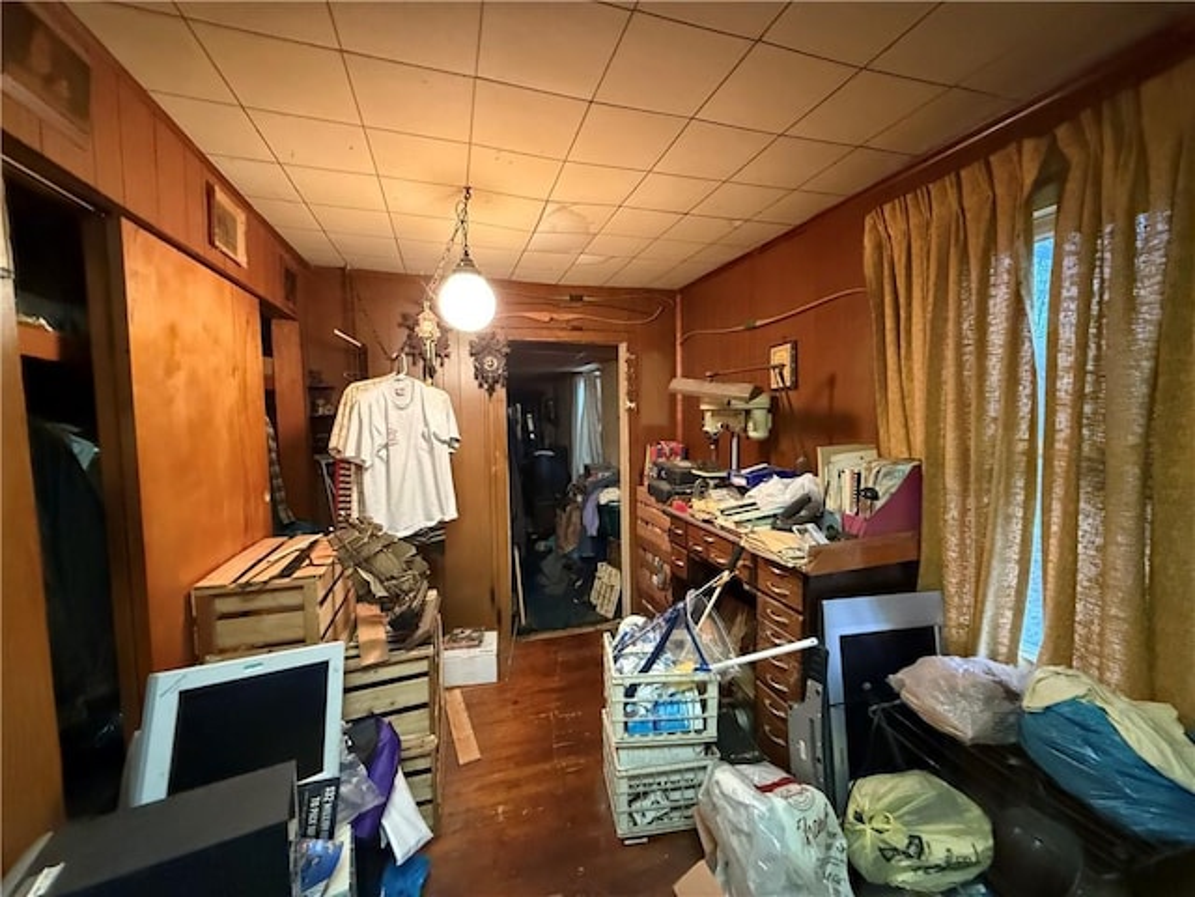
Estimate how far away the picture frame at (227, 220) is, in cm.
189.8
